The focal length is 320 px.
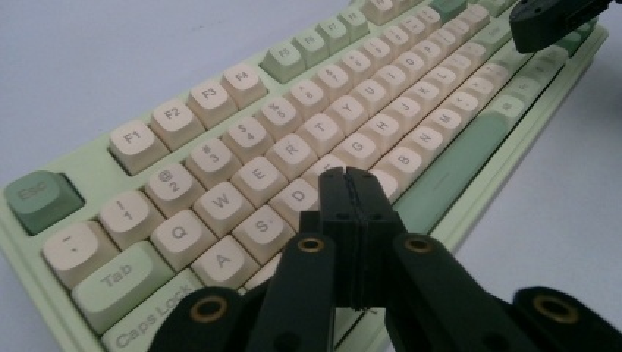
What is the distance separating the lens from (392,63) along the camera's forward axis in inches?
7.17

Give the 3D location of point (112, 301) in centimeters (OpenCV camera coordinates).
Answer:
(-6.4, 4.0, 10.1)

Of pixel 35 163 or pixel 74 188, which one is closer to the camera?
pixel 74 188

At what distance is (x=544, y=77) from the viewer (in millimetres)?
189

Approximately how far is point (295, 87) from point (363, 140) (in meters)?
0.043

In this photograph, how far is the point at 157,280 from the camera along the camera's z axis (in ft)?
0.358

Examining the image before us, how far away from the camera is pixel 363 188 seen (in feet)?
0.291

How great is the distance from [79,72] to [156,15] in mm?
78

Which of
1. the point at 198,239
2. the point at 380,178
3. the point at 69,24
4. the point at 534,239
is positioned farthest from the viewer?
the point at 69,24

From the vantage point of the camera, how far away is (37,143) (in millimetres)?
173

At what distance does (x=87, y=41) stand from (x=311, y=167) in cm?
20.4

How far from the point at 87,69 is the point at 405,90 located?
0.205m

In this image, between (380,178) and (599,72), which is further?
(599,72)

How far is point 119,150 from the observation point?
127 millimetres

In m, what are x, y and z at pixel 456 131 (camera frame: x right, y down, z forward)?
(0.073, -0.023, 0.160)

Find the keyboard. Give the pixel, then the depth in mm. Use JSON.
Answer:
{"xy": [220, 147], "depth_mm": 135}

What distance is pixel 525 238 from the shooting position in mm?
158

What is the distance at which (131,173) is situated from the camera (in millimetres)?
132
